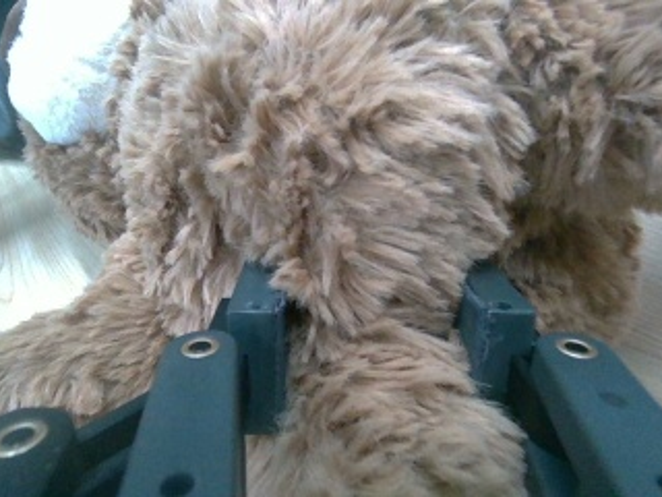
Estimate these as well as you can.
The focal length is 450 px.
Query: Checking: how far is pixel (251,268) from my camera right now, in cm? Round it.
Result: ~8 cm
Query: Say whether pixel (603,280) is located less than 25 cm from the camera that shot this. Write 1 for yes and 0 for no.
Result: 1
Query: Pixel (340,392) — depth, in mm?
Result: ~74 mm
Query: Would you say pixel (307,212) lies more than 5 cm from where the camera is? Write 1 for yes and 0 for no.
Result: 1
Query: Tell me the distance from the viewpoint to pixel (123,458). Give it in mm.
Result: ~62 mm
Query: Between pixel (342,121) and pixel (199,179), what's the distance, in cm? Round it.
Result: ~3 cm
